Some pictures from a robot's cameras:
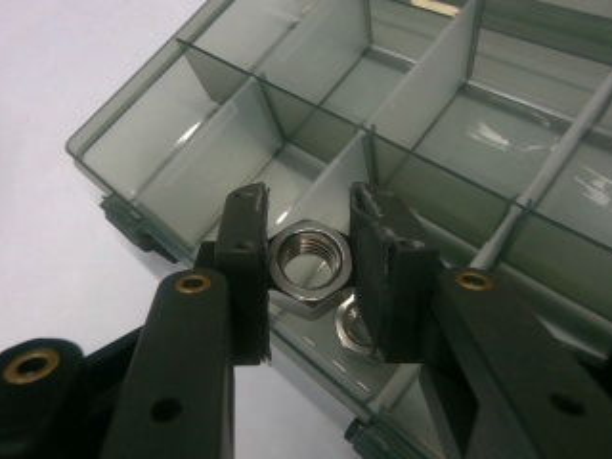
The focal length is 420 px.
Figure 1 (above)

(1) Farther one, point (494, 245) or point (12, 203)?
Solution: point (12, 203)
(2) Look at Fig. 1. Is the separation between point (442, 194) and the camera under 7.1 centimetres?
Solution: nope
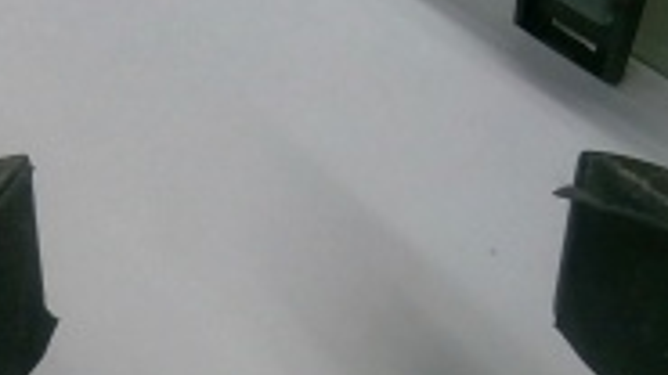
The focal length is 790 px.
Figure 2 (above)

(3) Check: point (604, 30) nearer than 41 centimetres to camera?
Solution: yep
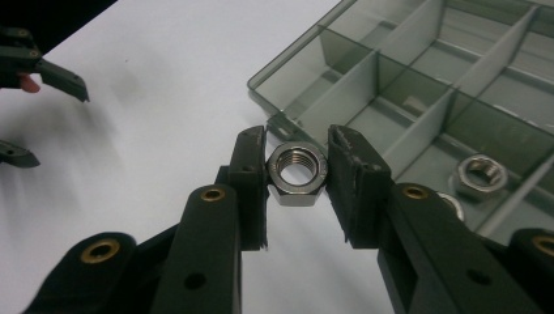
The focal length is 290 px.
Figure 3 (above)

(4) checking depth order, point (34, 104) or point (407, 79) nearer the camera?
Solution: point (407, 79)
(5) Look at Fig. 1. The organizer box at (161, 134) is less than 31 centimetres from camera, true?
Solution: yep
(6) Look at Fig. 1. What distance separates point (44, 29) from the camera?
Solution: 27.3 centimetres
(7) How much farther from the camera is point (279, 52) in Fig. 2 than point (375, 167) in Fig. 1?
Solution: 5.6 centimetres
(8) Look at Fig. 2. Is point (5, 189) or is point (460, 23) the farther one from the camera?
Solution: point (460, 23)
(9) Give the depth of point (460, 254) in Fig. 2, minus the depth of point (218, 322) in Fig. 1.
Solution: 9.9 centimetres
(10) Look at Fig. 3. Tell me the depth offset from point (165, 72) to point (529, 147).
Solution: -16.1 centimetres
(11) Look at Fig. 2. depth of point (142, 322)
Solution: 16.6 centimetres
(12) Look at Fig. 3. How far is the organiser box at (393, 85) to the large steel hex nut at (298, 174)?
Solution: 8.1 centimetres
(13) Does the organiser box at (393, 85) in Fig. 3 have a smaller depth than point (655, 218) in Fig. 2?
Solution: nope
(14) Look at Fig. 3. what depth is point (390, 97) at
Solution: 18.6 centimetres
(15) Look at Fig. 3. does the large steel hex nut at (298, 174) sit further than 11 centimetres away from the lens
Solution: yep
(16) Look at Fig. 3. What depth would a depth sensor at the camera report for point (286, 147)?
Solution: 9.5 centimetres
